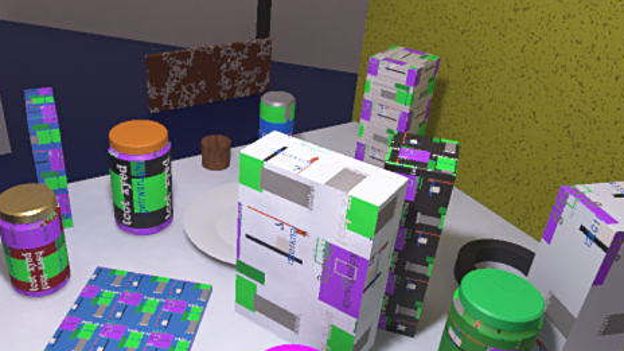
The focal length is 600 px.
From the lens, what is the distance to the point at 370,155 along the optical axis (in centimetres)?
91.1

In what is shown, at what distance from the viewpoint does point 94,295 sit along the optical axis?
67.8cm

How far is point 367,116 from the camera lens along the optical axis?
88.8cm

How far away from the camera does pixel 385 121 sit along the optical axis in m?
0.875

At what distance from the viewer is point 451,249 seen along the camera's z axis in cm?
85.0

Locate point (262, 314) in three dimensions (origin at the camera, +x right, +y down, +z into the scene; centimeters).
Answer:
(-5.6, 15.7, 66.9)

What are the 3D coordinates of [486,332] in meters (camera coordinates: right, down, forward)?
(0.154, 0.141, 0.558)

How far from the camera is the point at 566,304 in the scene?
23.46 inches

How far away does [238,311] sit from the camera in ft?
2.268

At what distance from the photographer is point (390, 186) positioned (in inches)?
21.81

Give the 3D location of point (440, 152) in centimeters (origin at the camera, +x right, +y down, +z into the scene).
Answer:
(12.6, -2.2, 62.2)

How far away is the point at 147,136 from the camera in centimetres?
75.4
